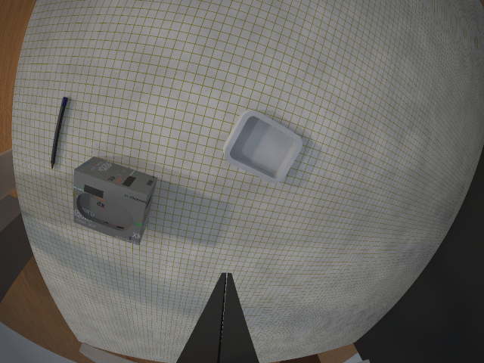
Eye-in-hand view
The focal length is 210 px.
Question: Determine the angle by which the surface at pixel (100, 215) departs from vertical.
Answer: About 89 deg

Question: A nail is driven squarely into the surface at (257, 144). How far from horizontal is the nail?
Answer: About 90 deg

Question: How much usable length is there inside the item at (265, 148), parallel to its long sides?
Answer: About 6.5 centimetres

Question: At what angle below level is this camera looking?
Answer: About 65 deg

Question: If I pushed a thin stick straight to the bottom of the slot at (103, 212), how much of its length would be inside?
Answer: About 0.7 centimetres

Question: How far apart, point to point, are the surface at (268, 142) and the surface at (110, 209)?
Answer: About 19.4 centimetres

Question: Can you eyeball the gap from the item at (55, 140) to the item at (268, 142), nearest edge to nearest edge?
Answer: About 20.4 centimetres

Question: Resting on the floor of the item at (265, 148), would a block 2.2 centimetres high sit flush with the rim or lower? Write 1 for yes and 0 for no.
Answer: 0

